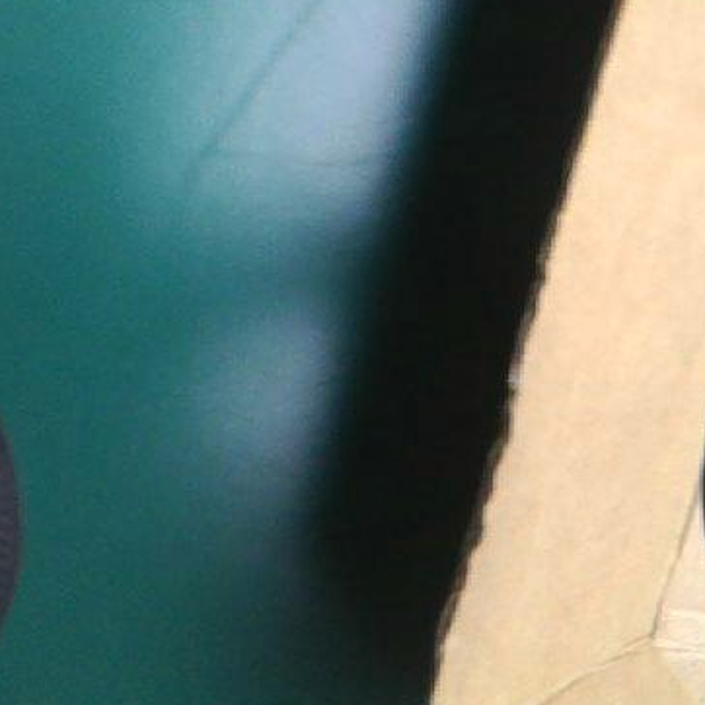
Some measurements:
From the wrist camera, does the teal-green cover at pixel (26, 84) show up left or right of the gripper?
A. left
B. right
A. left
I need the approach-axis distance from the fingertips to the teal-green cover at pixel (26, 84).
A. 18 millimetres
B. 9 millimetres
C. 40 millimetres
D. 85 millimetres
D. 85 millimetres
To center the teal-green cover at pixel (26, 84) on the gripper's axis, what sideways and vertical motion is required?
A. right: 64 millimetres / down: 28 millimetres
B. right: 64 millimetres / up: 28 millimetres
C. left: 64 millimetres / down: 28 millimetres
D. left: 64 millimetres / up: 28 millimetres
D. left: 64 millimetres / up: 28 millimetres
